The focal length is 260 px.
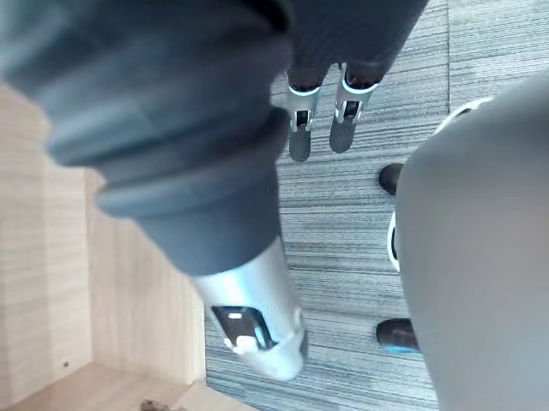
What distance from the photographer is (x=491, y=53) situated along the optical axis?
19.08 inches

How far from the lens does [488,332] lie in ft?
0.322

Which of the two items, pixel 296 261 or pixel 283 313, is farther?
pixel 296 261

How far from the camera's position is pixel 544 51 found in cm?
45.4

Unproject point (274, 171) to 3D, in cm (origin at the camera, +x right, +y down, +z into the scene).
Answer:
(0.2, -1.1, 6.3)

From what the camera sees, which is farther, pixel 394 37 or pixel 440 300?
pixel 440 300

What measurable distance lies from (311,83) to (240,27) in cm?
7.5

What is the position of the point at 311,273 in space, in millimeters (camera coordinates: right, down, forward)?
(109, 139, 628)

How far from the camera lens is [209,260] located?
2.37 inches

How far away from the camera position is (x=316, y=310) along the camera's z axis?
62.7 centimetres

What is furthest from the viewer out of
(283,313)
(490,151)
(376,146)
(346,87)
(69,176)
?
(69,176)

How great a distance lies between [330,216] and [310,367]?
37.2cm

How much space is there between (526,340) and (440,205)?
0.056 meters

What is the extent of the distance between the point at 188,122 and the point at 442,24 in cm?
69.1

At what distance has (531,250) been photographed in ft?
0.283

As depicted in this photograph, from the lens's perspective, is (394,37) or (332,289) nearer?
(394,37)

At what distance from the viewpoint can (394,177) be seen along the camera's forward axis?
529 millimetres

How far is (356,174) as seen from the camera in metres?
0.582

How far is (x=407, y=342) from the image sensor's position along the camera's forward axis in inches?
21.42

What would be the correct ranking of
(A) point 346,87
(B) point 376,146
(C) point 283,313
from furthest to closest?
(B) point 376,146
(A) point 346,87
(C) point 283,313

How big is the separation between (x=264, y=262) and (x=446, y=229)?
0.090 metres

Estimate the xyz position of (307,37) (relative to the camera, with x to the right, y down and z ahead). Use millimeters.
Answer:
(11, -48, 70)

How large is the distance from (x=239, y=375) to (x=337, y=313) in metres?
0.326
